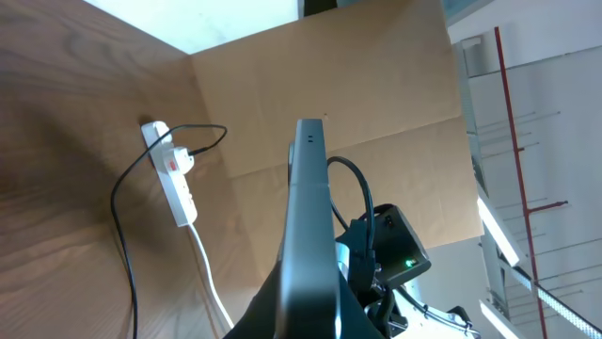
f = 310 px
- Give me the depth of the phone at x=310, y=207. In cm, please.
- 8.5 cm.
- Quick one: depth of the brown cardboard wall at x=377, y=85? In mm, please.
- 954 mm.
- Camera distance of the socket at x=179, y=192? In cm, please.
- 58.8 cm.
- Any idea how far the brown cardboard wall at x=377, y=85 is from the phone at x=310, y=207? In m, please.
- 0.940 m.
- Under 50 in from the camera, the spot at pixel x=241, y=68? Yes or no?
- Yes.
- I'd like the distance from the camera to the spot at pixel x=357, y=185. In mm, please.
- 1020 mm.
